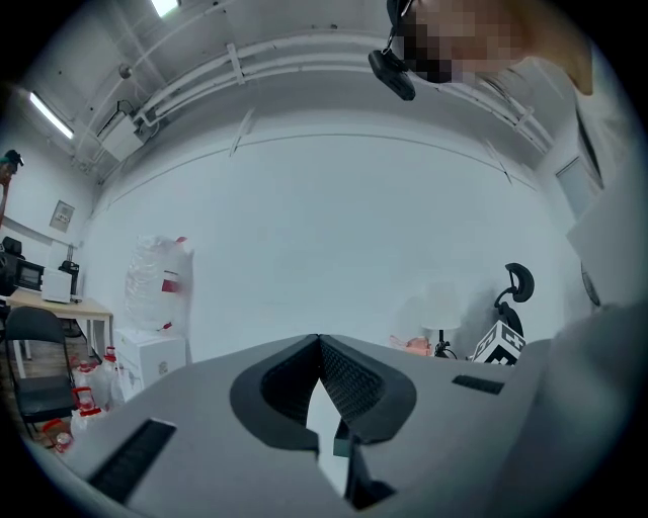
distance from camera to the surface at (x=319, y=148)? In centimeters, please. 89.2 cm
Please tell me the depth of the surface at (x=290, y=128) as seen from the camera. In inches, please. 38.0 in
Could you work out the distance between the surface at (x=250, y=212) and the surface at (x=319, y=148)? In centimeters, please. 62.5 cm
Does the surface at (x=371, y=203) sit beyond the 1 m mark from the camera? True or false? false
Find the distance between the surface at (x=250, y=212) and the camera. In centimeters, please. 78.9 cm
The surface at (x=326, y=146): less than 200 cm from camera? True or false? true
